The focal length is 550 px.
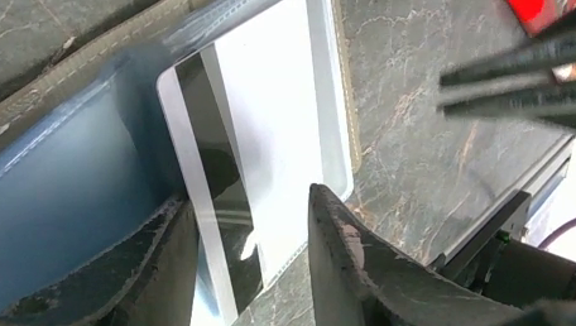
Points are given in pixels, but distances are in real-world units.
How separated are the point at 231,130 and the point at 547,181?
53.4 centimetres

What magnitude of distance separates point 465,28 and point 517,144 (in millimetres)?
195

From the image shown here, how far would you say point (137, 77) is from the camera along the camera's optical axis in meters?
0.12

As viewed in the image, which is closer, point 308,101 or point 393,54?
point 308,101

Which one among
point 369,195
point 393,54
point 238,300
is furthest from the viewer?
point 369,195

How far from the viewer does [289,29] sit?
14.9cm

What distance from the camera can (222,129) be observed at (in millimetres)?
139

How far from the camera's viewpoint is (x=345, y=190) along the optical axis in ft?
0.66

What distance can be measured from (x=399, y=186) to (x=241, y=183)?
5.65 inches

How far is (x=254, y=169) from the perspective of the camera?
0.505 ft

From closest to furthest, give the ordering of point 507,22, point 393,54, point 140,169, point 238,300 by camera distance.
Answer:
point 140,169 < point 238,300 < point 393,54 < point 507,22

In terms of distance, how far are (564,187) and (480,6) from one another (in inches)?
18.46

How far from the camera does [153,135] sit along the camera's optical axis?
130 millimetres

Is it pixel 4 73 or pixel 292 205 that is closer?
pixel 4 73

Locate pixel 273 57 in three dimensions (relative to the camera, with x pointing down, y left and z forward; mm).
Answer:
(-29, 4, 147)

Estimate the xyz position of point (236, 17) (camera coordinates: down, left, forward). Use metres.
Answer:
(-0.037, 0.013, 0.136)

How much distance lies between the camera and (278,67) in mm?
150

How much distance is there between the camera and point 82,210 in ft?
0.40

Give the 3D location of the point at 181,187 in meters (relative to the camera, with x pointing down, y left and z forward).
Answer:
(0.006, 0.027, 0.136)

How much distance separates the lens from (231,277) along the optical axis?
159 mm

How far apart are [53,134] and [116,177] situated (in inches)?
0.78

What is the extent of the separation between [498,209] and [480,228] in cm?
3.9

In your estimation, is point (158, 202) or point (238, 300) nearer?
point (158, 202)
